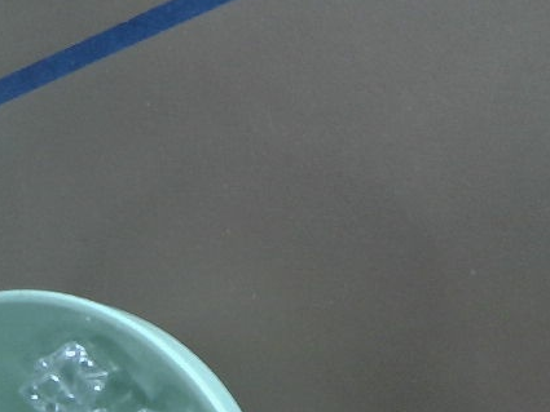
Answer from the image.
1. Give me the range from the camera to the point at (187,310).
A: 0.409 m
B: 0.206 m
B: 0.206 m
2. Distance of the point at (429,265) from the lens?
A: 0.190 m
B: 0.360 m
A: 0.190 m
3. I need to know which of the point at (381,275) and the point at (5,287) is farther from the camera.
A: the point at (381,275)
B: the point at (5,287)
B: the point at (5,287)
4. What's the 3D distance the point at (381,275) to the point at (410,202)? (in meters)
0.025 m.
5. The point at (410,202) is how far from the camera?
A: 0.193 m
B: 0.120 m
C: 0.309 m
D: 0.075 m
A: 0.193 m
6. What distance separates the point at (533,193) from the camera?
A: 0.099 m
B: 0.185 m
B: 0.185 m
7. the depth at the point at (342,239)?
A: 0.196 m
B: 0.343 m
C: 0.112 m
A: 0.196 m
